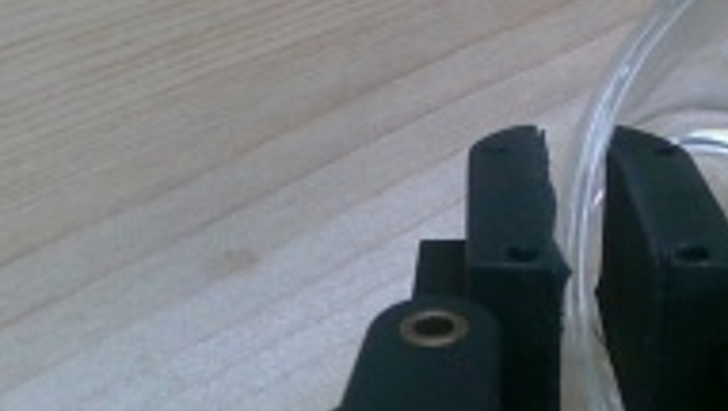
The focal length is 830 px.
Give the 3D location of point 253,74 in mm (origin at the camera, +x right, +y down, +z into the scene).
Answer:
(-22, -28, 178)

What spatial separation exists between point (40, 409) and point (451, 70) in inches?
3.98

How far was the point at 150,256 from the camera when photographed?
166 mm

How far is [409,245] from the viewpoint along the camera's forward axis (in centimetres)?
16.4

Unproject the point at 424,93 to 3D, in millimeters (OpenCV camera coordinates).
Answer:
(13, -24, 176)

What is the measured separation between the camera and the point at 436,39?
0.180 m

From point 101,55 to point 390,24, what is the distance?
0.199ft

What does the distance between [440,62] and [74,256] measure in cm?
8.2

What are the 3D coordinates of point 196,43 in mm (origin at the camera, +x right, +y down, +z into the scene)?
(-35, -35, 181)

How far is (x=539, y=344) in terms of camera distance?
0.080 metres

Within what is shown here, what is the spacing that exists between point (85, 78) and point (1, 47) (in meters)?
0.019

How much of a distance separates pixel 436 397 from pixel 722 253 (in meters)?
0.032

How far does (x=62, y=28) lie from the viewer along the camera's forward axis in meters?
0.183

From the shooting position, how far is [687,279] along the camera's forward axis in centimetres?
7.5

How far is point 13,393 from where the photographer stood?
15.8 cm

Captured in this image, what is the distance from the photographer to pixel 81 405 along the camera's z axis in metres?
0.157

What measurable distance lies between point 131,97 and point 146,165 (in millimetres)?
16

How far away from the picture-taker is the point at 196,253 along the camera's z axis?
0.166 m
